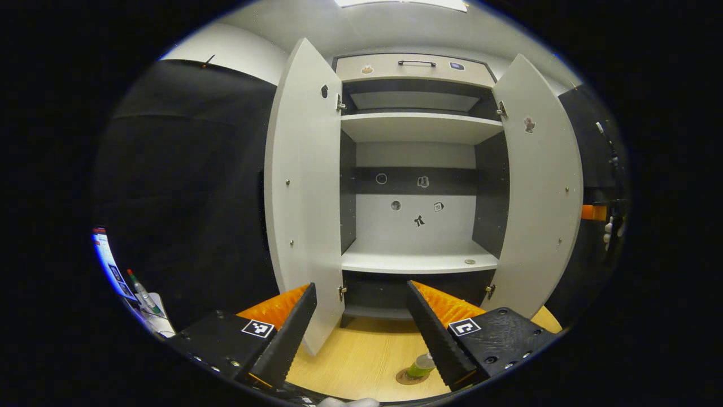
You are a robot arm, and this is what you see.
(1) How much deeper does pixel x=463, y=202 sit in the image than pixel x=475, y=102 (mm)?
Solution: Pixel x=463, y=202 is farther by 202 mm.
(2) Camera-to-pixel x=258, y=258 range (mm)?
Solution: It's about 933 mm away.
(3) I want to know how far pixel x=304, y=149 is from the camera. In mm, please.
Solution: It's about 281 mm away.
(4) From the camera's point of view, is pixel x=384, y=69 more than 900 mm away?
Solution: No.
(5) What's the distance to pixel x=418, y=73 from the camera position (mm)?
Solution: It's roughly 359 mm from the lens.
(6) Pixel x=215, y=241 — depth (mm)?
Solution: About 665 mm from the camera.
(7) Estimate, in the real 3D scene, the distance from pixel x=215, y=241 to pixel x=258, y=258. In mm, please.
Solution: The distance is about 328 mm.
